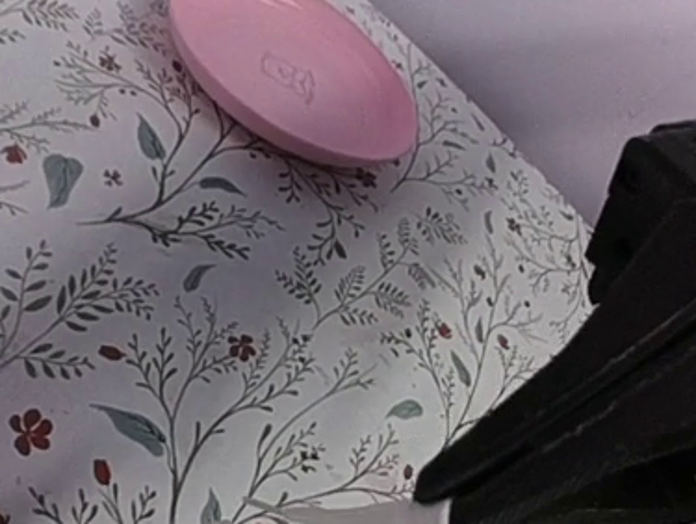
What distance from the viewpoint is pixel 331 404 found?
0.290m

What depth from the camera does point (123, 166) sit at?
296mm

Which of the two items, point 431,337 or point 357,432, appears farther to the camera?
point 431,337

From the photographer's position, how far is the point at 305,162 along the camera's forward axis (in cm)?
38.6

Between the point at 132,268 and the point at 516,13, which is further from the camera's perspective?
the point at 516,13

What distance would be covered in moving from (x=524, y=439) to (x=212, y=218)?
0.242 metres

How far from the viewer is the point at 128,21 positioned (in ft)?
1.197

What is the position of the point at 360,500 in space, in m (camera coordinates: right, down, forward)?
(0.005, 0.106, 0.268)

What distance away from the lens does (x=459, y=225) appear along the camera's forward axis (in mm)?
461

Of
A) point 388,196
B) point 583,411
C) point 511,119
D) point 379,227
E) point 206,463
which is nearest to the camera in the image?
point 583,411

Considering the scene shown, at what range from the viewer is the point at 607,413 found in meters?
0.097

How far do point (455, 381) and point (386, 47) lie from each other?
347 millimetres

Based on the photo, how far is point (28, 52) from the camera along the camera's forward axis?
0.298 meters

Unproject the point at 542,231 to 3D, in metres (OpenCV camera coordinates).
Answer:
(0.175, -0.029, 0.551)

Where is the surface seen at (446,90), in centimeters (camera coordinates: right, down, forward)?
(9.4, -16.8, 59.9)

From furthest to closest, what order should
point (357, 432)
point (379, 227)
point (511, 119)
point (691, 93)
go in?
point (511, 119) → point (691, 93) → point (379, 227) → point (357, 432)

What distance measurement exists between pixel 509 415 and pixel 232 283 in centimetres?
21.4

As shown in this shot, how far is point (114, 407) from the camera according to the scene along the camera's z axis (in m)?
0.225

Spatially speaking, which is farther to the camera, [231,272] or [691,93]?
[691,93]

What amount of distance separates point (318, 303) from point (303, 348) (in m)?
0.032

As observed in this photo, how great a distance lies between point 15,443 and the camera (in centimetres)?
19.3

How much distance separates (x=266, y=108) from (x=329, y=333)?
15.5cm

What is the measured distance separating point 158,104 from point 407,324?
18.7 cm
